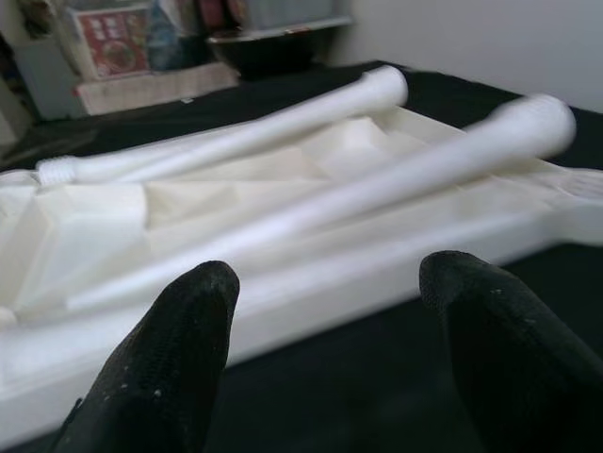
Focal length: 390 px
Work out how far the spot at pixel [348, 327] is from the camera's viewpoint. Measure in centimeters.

22.6 centimeters

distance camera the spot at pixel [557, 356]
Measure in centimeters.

6.0 centimeters

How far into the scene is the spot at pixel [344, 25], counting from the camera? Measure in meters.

0.989 meters

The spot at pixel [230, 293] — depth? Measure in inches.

3.8 inches

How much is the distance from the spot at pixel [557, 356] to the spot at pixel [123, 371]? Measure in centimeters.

6.8 centimeters

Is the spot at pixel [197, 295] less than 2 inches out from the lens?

no

